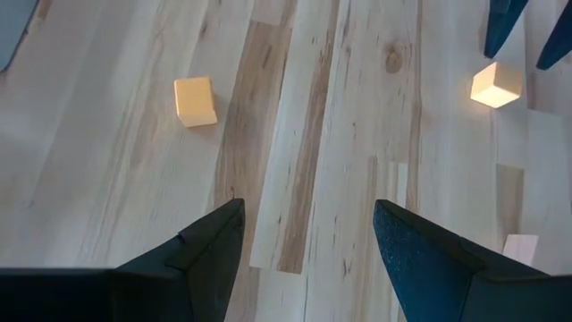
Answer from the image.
Along the viewing direction, how far away is the point at 95,205? Answer in centimetres. Round it. Answer in JSON.
=> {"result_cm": 23}
Along the viewing direction, how far away is the point at 332,209? Answer in centimetres. Round it. Answer in JSON.
=> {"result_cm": 25}
Along the viewing direction, how far away is the point at 194,34? Answer in centimetres. Round it. Answer in JSON.
=> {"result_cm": 27}
Along the viewing direction, how far away is the point at 385,212? Answer in centimetres. Round it. Answer in JSON.
=> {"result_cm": 10}
